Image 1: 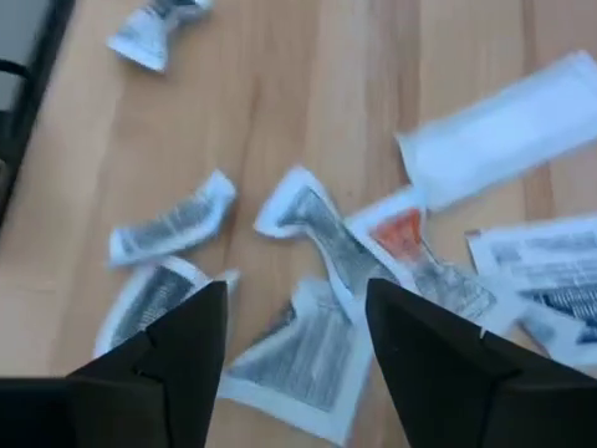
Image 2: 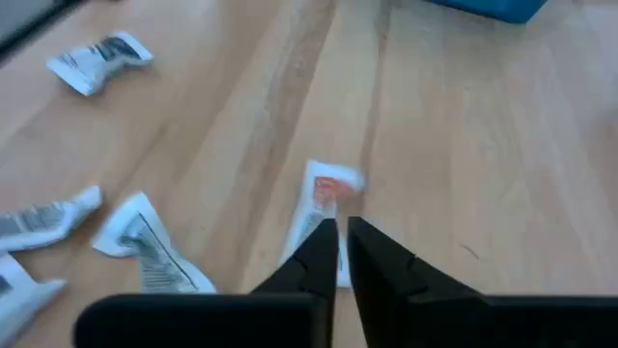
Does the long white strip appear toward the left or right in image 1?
right

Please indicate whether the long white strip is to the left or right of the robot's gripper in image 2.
left

